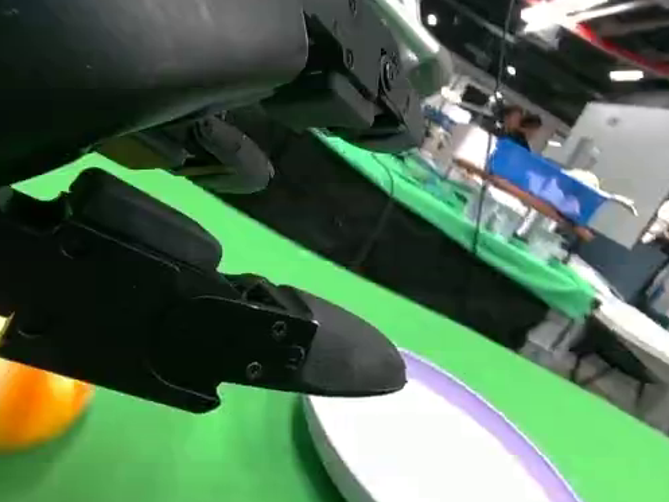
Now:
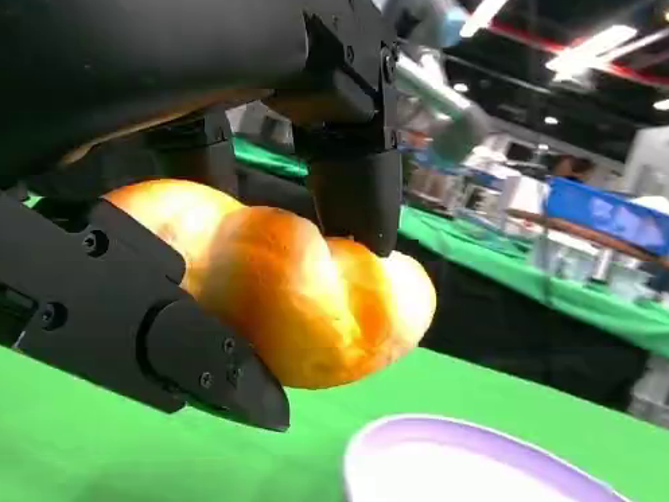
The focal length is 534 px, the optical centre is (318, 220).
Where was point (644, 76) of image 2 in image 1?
[606, 43]
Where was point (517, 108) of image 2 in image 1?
[481, 51]
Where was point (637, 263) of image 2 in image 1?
[556, 227]
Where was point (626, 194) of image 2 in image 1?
[561, 164]
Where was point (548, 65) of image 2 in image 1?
[520, 14]
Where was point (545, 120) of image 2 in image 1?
[506, 68]
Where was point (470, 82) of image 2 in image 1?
[442, 17]
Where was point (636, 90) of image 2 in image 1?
[595, 56]
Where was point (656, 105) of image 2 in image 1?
[611, 74]
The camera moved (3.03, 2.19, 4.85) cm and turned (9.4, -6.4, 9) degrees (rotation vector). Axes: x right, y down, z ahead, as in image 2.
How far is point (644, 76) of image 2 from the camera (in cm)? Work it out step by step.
Same point in image 1: (606, 43)
Lens distortion: small
With the camera's turn undone = (606, 43) rotated by (-9.4, 6.4, -9) degrees = (646, 80)
Shift in y = 80 - 76 = 4 px, too small to triangulate
Depth by eye ≈ 566.9 cm
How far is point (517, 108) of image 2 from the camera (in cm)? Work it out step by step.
Same point in image 1: (481, 51)
Lens distortion: small
With the camera's turn undone = (481, 51) rotated by (-9.4, 6.4, -9) degrees = (518, 111)
Shift in y = 111 - 108 = 3 px, too small to triangulate
Depth by eye ≈ 634.3 cm
